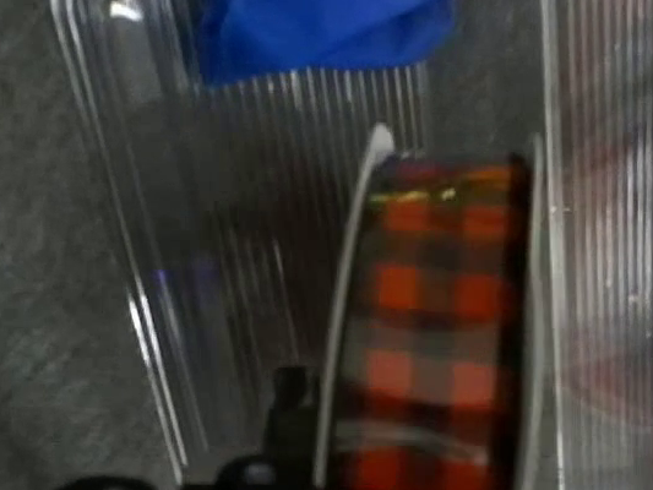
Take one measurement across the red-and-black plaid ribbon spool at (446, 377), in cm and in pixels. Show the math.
True size: about 3.0 cm
Opposite edges: (326, 367), (520, 384)
Size in pixels = sqrt((520 - 326)^2 + (384 - 367)^2) = 195 px
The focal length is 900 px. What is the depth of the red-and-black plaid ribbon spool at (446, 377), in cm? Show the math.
Depth = focal length * true size / size in pixels = 900 * 3.0 / 195 = 13.8 cm
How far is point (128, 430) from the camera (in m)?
0.185
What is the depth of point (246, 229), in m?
0.187
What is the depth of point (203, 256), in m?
0.183
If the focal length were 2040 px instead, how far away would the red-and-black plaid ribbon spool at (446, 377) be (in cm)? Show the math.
Depth = focal length * true size / size in pixels = 2040 * 3.0 / 195 = 31.4 cm
